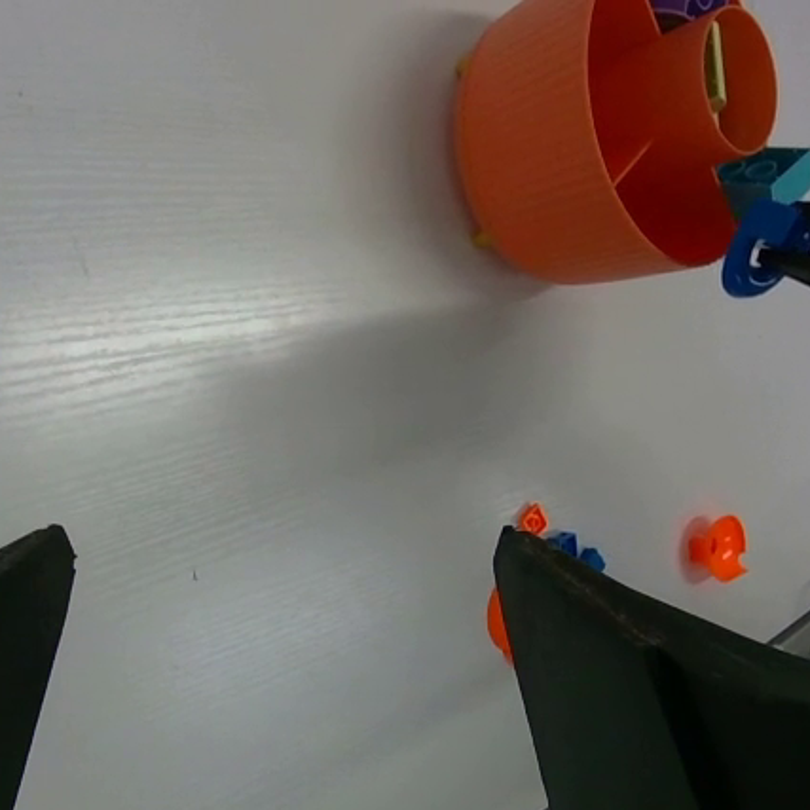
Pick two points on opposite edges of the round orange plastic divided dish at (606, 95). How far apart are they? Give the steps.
Physical span ≈ 13.8 cm
Edge pixels: (456, 142), (767, 142)
Span in pixels = 767 - 456 = 311 px
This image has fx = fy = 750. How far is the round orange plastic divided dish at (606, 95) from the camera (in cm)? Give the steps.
Depth = focal length * physical span / span in pixels = 750 * 13.8 / 311 = 33.3 cm
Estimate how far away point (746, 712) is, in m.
0.064
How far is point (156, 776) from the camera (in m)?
0.304
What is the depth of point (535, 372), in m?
0.424
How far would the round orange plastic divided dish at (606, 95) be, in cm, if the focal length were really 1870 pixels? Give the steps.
Depth = focal length * physical span / span in pixels = 1870 * 13.8 / 311 = 83.0 cm
